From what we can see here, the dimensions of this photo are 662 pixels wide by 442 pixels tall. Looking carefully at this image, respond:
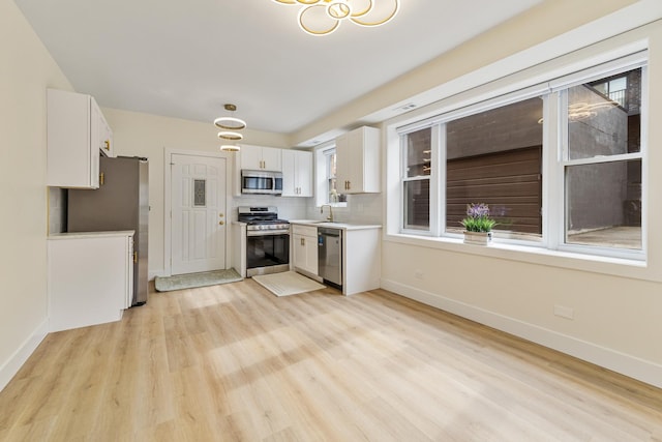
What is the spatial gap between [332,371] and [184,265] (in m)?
3.86

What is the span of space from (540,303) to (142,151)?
5658 mm

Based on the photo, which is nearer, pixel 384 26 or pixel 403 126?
pixel 384 26

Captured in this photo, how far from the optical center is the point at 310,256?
4727 mm

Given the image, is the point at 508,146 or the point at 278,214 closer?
the point at 508,146

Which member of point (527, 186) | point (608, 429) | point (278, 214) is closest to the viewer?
point (608, 429)

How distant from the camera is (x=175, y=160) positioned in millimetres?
4891

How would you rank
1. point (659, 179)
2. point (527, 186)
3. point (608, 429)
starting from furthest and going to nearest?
point (527, 186) > point (659, 179) > point (608, 429)

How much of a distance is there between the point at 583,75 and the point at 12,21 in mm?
4507

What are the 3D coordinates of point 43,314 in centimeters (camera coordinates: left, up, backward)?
(270, -87, -269)

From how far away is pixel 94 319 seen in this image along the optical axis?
2967mm

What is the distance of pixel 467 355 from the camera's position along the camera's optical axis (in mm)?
2332

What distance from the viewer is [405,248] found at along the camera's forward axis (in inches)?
152

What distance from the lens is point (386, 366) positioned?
7.18ft

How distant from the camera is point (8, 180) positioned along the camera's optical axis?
2.05 m

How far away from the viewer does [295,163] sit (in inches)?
226

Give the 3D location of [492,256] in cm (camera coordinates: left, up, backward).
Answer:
(-163, -35, -288)

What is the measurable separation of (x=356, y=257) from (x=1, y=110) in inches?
141

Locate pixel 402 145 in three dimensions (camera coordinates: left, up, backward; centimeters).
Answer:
(-107, 113, -427)

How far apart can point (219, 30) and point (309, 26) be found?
0.80m

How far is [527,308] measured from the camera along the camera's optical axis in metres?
2.61

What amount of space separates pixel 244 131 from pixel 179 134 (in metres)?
1.14
